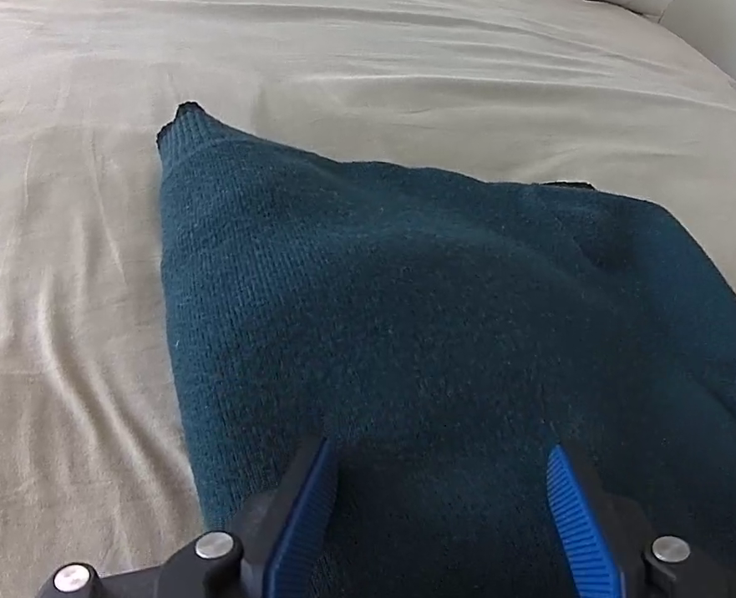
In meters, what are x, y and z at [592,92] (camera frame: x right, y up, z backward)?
(0.215, 0.207, -0.440)

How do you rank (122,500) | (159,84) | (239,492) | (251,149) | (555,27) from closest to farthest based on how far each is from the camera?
(239,492) → (122,500) → (251,149) → (159,84) → (555,27)

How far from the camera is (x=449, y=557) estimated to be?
0.106 metres

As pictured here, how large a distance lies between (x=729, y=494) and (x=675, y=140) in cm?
40.7

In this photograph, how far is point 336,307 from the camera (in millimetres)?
143

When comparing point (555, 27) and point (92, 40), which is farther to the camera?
point (555, 27)

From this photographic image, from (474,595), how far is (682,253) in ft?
0.659

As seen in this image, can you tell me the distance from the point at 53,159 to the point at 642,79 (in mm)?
622

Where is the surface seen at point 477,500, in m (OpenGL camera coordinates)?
(0.026, -0.049, -0.115)

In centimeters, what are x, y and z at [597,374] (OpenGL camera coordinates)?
(7.1, -2.4, -14.7)

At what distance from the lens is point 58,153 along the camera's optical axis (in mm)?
231

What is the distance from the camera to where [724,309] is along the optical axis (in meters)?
0.196

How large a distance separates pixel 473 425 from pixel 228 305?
76 millimetres

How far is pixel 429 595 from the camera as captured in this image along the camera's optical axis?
0.328ft

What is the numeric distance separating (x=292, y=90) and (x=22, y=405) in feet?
0.808

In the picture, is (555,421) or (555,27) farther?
(555,27)

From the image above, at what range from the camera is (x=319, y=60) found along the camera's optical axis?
354mm

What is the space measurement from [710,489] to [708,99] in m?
0.674

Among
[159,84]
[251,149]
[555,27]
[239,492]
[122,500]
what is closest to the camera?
[239,492]

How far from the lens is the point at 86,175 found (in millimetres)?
224

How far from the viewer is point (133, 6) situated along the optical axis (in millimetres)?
398

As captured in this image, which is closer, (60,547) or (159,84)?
(60,547)

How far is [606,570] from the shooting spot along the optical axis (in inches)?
2.60
